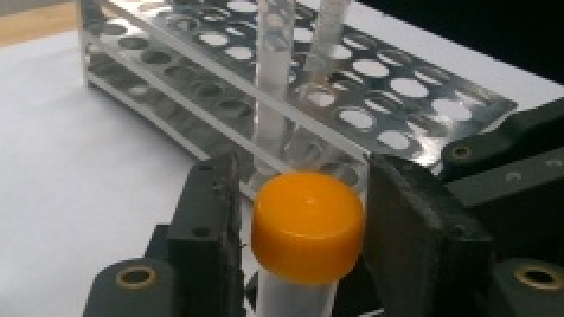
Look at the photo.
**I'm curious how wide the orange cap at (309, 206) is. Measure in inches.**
0.8 inches.

